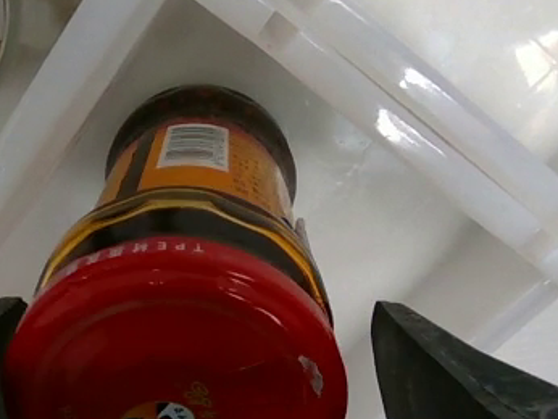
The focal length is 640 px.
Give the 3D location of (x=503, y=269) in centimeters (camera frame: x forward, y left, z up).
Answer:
(23.0, -7.9, -2.2)

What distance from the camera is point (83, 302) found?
0.343ft

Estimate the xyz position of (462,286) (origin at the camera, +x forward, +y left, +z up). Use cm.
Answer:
(24.4, -6.8, -2.9)

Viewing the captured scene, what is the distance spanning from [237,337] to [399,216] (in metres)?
0.157

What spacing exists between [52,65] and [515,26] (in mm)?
160

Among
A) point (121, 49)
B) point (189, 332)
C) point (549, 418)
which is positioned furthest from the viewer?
point (121, 49)

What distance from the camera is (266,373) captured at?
11.1 cm

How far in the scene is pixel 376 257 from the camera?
0.856ft

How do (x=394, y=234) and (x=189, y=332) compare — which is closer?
(x=189, y=332)

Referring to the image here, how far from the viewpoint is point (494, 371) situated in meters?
0.100

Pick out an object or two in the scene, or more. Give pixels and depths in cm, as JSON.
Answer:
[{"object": "red-lidded jar", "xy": [178, 406], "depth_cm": 11.2}]

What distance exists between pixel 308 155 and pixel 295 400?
140mm

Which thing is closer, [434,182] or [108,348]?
[108,348]

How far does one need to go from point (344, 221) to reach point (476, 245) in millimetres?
50

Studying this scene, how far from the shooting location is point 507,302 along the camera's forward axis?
0.736 ft

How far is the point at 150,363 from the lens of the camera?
10.9 cm

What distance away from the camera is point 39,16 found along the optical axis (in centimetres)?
14.6

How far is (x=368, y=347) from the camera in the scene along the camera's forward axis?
26.8 cm
